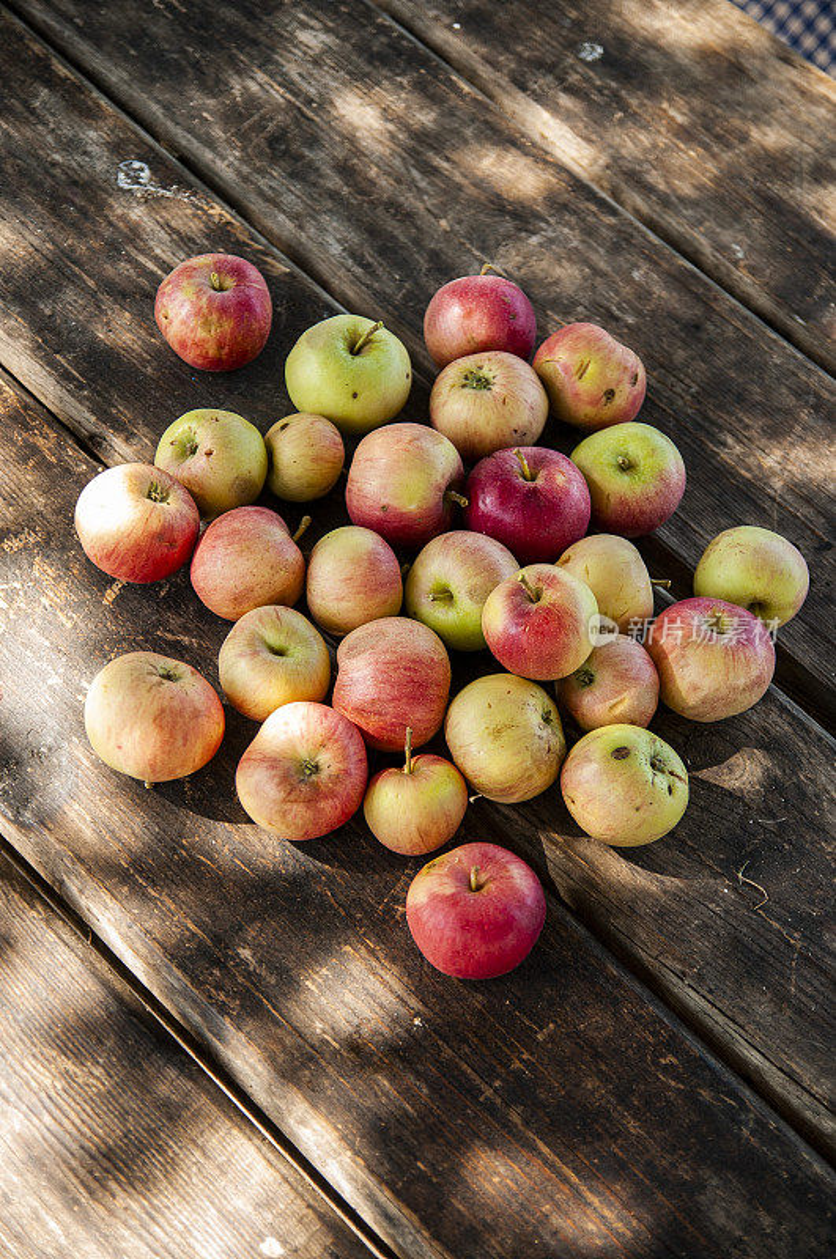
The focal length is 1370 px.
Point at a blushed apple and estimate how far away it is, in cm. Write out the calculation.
Position in the image: (303, 771)
Opposite edges: (273, 831), (332, 708)
Apparent size = sqrt((332 - 273)**2 + (831 - 708)**2) = 136 px
True size ~ 6.7 cm
Depth = focal length * true size / apparent size = 1370 * 6.7 / 136 = 67.5 cm
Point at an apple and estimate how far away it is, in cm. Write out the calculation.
Position in the image: (476, 911)
Opposite edges: (413, 935), (540, 886)
Apparent size = sqrt((540 - 413)**2 + (935 - 886)**2) = 136 px
True size ~ 6.5 cm
Depth = focal length * true size / apparent size = 1370 * 6.5 / 136 = 65.5 cm
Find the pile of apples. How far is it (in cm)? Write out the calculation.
Position in the image: (441, 595)
Opposite edges: (170, 431), (687, 778)
Apparent size = sqrt((687 - 170)**2 + (778 - 431)**2) = 623 px
True size ~ 32.5 cm
Depth = focal length * true size / apparent size = 1370 * 32.5 / 623 = 71.5 cm
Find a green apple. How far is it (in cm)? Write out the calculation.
Position in the image: (350, 373)
Opposite edges: (287, 358), (408, 389)
Apparent size = sqrt((408 - 287)**2 + (389 - 358)**2) = 125 px
True size ~ 7.1 cm
Depth = focal length * true size / apparent size = 1370 * 7.1 / 125 = 77.8 cm
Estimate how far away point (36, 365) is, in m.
0.808
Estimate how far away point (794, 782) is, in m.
0.725
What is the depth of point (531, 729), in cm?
68.0
